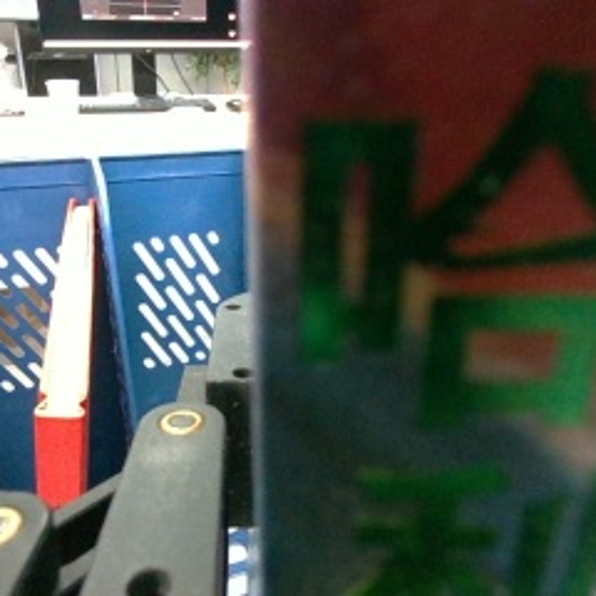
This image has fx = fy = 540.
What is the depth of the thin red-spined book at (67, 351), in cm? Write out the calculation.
Physical span ≈ 1.3 cm
Edges: (46, 351), (93, 353)
Apparent span = √((93 - 46)² + (353 - 351)²) = 47 px
Depth = focal length · physical span / apparent span = 540 · 1.3 / 47 = 14.9 cm
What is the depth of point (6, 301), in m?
0.290
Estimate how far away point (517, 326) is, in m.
0.048
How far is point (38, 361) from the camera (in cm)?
31.2
